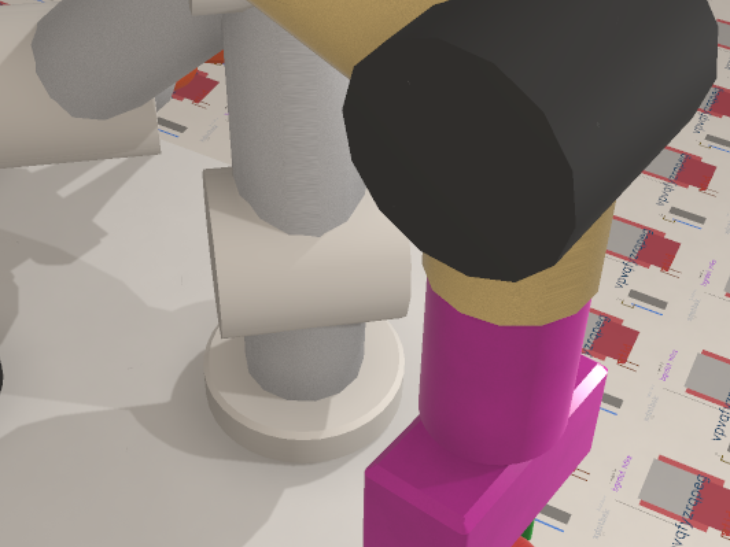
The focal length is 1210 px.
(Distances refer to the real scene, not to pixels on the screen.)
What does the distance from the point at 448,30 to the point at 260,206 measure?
1.355ft

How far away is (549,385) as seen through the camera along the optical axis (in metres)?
0.42

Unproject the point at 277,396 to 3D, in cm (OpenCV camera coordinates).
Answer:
(-6.1, 8.6, 84.2)

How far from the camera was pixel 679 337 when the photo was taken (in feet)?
6.32

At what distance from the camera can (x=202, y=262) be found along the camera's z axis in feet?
3.21

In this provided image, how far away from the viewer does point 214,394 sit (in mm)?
845

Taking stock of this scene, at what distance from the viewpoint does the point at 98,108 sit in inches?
31.41

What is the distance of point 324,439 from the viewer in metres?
0.82

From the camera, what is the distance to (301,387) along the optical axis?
82.9 centimetres

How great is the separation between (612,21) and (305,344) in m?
0.48

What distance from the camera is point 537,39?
1.072 ft

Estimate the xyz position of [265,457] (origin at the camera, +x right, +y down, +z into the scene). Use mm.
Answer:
(-69, 128, 843)

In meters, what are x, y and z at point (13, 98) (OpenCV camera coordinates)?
(-0.229, -0.114, 0.796)

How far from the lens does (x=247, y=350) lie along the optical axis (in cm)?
83.8
